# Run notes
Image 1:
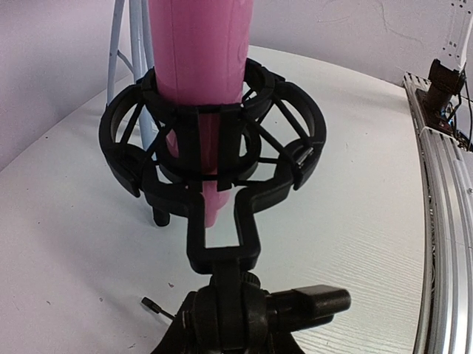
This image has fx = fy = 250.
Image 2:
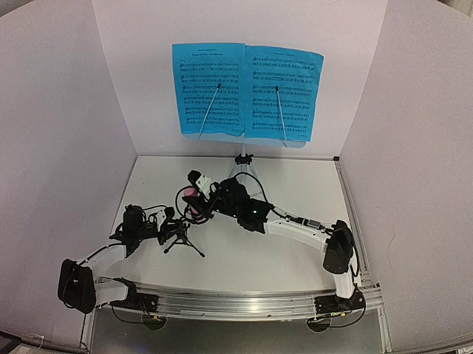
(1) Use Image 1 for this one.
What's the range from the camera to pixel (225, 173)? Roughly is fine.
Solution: 121 millimetres.
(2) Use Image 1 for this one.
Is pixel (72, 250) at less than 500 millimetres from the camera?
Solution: Yes.
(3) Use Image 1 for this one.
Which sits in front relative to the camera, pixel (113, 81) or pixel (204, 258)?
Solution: Pixel (204, 258).
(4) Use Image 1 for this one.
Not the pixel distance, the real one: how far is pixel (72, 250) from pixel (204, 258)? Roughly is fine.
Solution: 271 millimetres.
